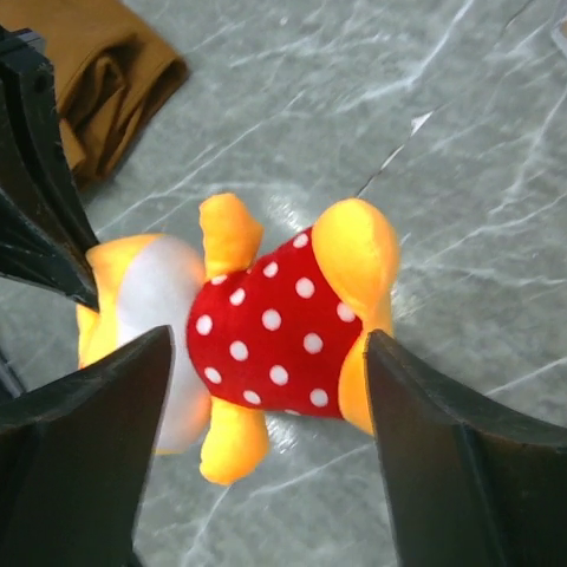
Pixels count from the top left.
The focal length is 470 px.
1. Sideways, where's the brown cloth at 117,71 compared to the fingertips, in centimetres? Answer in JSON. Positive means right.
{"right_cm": -15.4}
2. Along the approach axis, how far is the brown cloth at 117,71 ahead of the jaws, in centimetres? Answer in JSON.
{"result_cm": 34.7}
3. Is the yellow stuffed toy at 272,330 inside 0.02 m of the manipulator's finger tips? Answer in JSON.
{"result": false}
